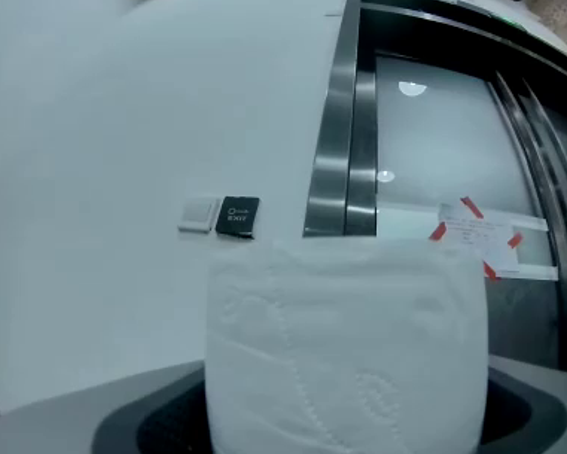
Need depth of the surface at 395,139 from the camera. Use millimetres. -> Close to 741 mm.
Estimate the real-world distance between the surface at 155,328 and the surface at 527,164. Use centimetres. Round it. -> My estimate is 140 cm.
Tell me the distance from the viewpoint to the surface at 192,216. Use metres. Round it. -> Estimated at 0.53 m.
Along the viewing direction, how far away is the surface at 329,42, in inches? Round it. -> Approximately 30 in.
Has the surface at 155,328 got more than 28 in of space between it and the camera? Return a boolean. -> false
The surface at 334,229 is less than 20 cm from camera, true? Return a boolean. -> false
